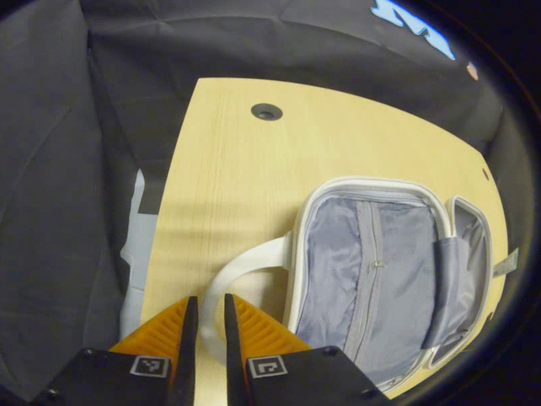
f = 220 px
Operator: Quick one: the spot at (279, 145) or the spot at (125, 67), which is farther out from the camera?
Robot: the spot at (125, 67)
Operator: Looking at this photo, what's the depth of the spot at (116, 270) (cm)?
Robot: 74.5 cm
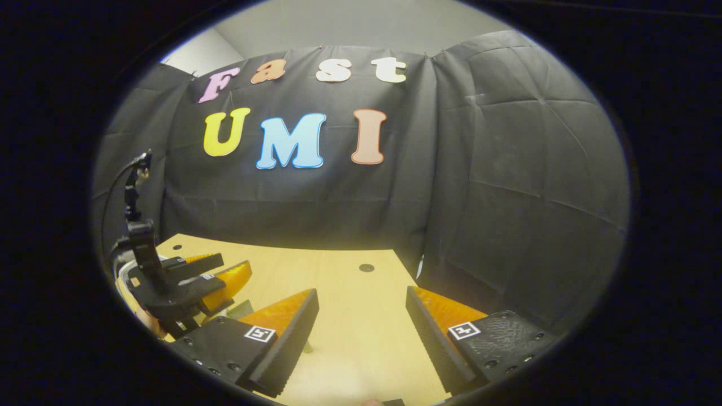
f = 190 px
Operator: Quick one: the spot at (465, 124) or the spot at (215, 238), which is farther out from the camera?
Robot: the spot at (215, 238)
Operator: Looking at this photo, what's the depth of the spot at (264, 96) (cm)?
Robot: 67.7 cm
